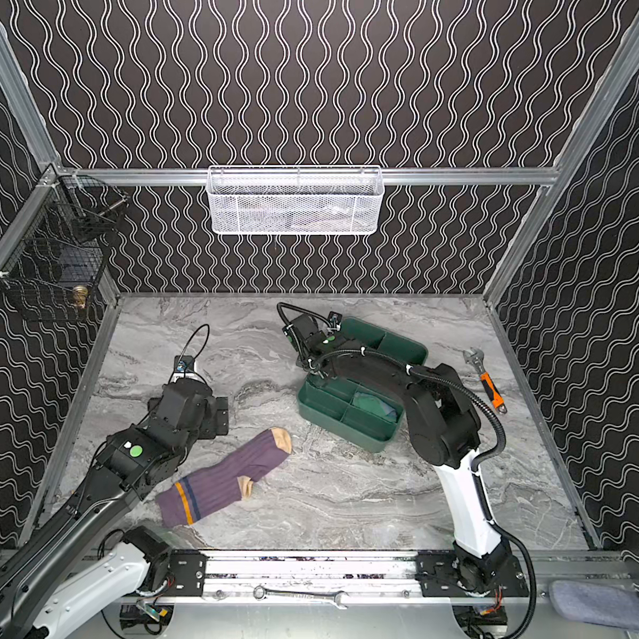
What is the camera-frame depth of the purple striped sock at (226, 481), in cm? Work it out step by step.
Real size ≈ 31.2 cm
Edges: (161, 517), (291, 445)
Size in the image = √((291 - 161)² + (517 - 445)²) = 149 px
Focal length ≈ 400 px
Depth = focal length × real size / size in the image = 400 × 31.2 / 149 = 83.8 cm
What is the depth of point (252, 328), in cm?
114.7
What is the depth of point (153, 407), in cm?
69.9
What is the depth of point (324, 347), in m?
0.75
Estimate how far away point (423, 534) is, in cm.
81.5
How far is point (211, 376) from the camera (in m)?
1.05
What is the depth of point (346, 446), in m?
0.93
